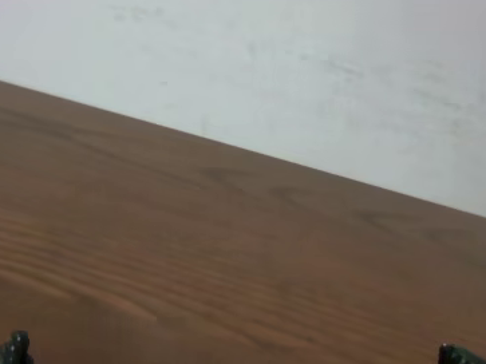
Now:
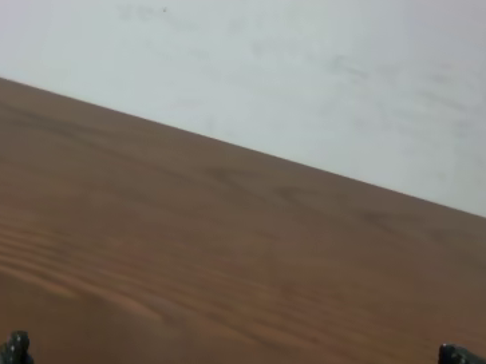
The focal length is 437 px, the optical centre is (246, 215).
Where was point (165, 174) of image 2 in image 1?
[160, 175]
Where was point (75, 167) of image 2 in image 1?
[69, 169]
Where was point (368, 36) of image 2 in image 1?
[362, 36]
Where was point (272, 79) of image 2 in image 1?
[266, 79]
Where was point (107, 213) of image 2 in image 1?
[102, 214]
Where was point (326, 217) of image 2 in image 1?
[321, 216]
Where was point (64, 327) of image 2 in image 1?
[59, 329]
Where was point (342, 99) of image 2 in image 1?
[336, 99]
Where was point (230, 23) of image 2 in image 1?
[225, 23]
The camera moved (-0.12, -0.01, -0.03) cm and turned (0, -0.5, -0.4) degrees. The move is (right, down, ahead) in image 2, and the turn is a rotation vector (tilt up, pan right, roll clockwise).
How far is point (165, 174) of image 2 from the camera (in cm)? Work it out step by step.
Same point in image 1: (160, 175)
Lens distortion: small
With the camera's turn undone = (160, 175) rotated by (0, 0.5, 0.4) degrees = (164, 174)
Disparity in x = 164 − 165 = -1 px, too small to triangulate
Depth by eye ≈ 49.2 cm
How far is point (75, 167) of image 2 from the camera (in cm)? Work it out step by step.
Same point in image 1: (69, 169)
Lens distortion: small
With the camera's turn undone = (69, 169) rotated by (0, 0.5, 0.4) degrees = (74, 168)
Disparity in x = 74 − 75 = -1 px, too small to triangulate
Depth by eye ≈ 45.2 cm
